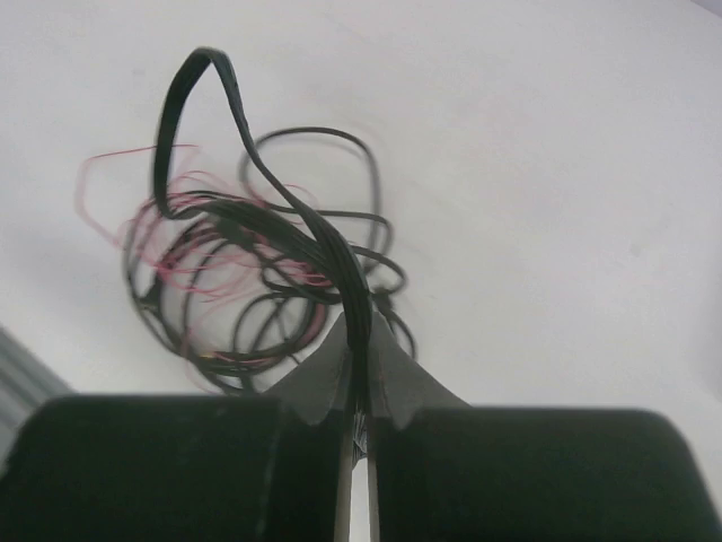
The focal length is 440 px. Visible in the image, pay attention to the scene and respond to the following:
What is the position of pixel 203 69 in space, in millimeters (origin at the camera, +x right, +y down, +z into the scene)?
(-173, -211, 462)

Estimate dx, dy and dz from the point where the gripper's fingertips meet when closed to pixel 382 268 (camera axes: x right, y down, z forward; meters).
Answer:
(0.017, -0.018, 0.267)

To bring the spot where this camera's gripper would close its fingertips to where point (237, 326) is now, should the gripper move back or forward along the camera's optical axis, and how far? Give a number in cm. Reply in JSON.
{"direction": "forward", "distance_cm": 24.8}

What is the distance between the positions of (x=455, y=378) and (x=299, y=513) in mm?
361

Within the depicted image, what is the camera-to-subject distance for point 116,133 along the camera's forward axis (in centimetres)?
44.0

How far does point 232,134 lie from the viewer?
17.50 inches

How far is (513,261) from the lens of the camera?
42.7 cm

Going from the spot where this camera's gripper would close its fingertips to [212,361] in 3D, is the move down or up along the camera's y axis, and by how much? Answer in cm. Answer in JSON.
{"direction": "down", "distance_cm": 6.4}

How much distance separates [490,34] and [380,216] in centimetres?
25.5

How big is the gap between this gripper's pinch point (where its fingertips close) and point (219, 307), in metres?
0.29

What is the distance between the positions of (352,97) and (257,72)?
10.5 centimetres

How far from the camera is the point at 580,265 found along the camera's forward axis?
0.43m

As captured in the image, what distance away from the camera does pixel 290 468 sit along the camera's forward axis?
0.141ft

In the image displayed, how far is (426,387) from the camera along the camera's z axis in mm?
85

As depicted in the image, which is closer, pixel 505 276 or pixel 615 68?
pixel 505 276

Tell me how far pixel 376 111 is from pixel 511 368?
0.953 feet

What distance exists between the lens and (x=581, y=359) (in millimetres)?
408

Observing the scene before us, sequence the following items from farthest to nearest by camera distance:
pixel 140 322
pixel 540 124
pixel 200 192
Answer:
pixel 540 124 > pixel 200 192 > pixel 140 322

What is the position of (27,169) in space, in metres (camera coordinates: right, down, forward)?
(-0.336, -0.097, 0.428)

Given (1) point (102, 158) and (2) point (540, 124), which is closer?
(1) point (102, 158)

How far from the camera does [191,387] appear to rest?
38.4 centimetres

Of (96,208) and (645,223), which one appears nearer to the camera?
(96,208)

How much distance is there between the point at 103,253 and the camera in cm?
41.1

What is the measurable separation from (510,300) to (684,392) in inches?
7.34

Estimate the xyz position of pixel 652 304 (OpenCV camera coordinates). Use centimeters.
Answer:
(28.3, 3.6, 43.0)

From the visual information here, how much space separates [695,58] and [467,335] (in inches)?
16.97

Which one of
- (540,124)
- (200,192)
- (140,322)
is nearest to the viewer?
(140,322)
